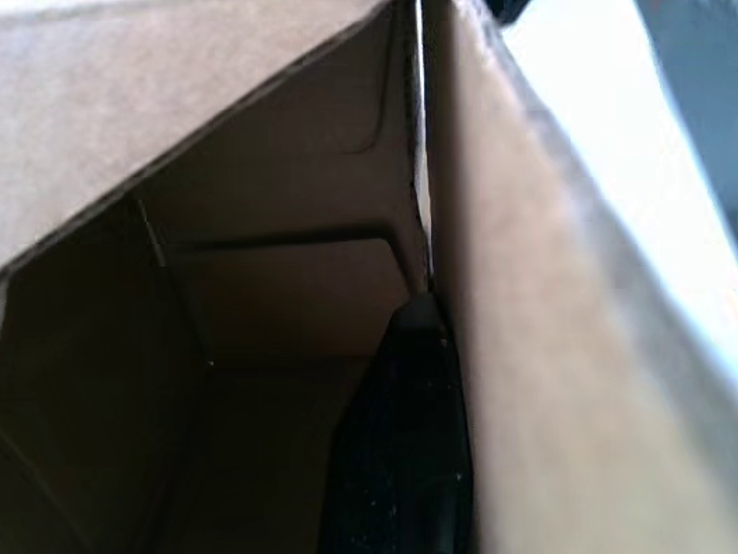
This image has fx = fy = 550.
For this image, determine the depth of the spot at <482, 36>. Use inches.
2.1
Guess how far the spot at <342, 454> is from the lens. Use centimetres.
6.2
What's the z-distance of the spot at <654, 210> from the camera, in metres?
0.341
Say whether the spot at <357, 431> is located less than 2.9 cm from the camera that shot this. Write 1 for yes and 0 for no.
0
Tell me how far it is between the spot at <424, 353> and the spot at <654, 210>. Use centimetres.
32.6
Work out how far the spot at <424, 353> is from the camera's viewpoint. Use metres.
0.071
